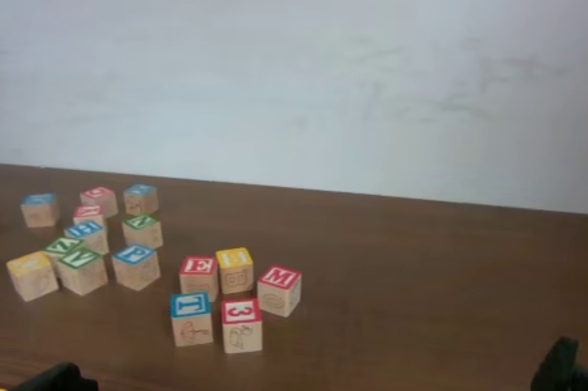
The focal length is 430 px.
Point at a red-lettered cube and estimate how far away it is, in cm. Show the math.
Location: (279, 281)
Edge pixels: (273, 312), (284, 268)
Span in pixels = sqrt((284 - 273)**2 + (312 - 268)**2) = 45 px
Real span ~ 4.1 cm
Depth = focal length * real span / span in pixels = 430 * 4.1 / 45 = 39.2 cm
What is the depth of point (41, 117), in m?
0.644
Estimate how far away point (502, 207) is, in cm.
60.8
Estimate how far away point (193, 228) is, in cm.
52.1
